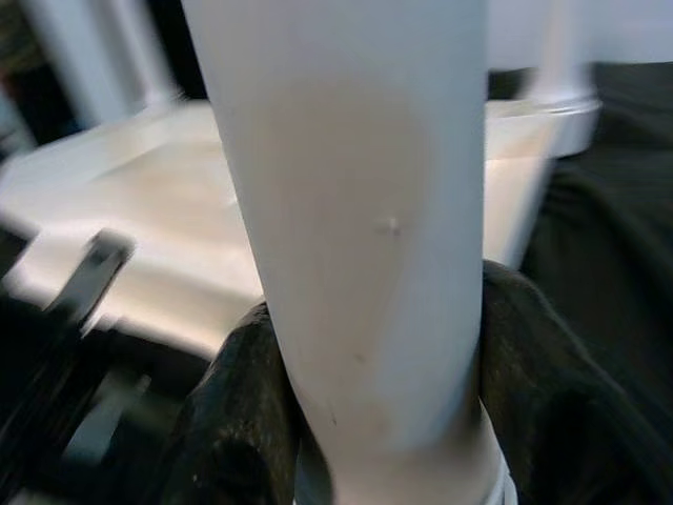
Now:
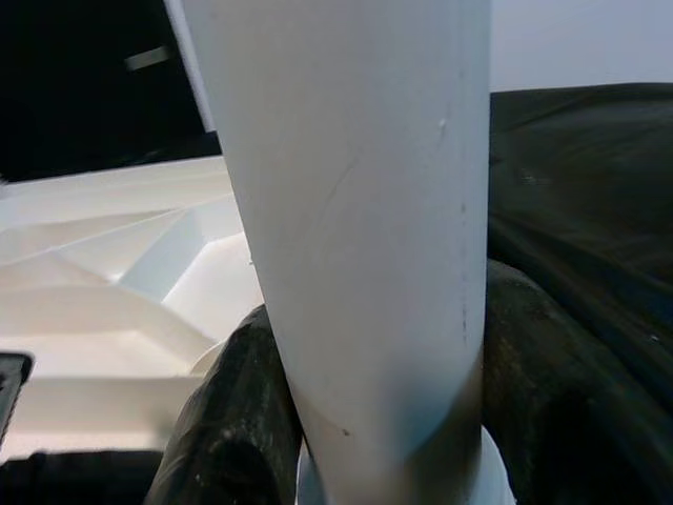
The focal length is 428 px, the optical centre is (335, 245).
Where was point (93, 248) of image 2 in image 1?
hidden
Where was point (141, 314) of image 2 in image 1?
hidden
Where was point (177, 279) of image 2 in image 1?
hidden
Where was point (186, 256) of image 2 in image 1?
hidden
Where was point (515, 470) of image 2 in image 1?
on the gripper
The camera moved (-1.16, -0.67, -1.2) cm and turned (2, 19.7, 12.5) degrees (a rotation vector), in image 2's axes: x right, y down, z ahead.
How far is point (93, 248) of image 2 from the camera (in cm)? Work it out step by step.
Same point in image 1: hidden, so can't triangulate
Depth ≈ 29.8 cm
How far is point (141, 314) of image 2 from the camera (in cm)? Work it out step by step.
Same point in image 1: hidden, so can't triangulate
Depth ≈ 24.1 cm
